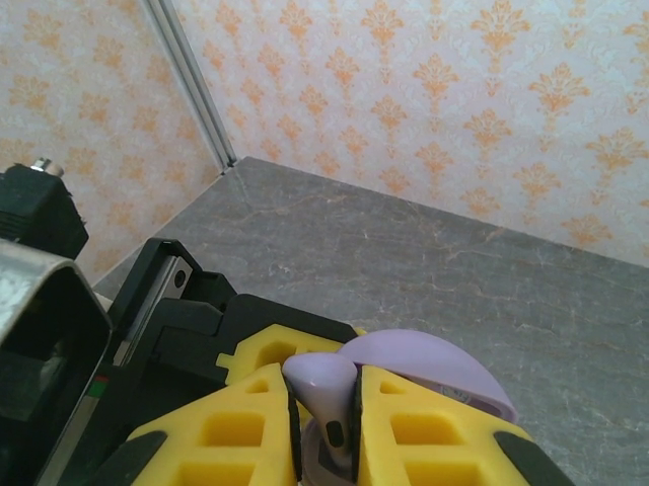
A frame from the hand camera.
Q1. Tell me which of pixel (577, 470) and pixel (28, 221) is more distant from the lens.
A1. pixel (577, 470)

Q2. Tell me which of the pale purple earbud @ (335, 400) and pixel (591, 65) is more distant from the lens.
A2. pixel (591, 65)

Q3. Tell me which of pixel (292, 203) and the open purple charging case @ (431, 370) is more distant from the lens.
A3. pixel (292, 203)

Q4. Tell me which of pixel (200, 123) and pixel (370, 108) is more distant from the lens.
A4. pixel (200, 123)

Q5. Pixel (472, 192) is how far from the camera (millimetres)?
A5. 590 millimetres

